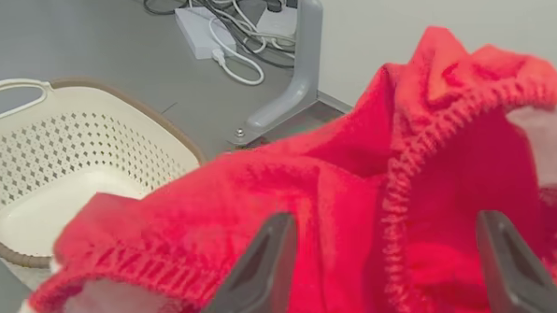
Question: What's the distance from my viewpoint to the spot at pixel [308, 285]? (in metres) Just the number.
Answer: 0.118

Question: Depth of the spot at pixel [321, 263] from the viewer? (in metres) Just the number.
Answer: 0.117

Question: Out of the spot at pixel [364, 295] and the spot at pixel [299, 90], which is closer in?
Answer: spot at pixel [364, 295]

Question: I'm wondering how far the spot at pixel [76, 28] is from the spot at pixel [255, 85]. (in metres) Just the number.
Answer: 0.464

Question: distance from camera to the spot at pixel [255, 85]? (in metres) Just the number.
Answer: 1.063

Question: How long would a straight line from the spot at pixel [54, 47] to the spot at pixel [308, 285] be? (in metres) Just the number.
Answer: 1.179

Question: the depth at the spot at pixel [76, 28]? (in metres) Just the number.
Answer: 1.227

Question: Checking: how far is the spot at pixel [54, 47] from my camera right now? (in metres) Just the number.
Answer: 1.160

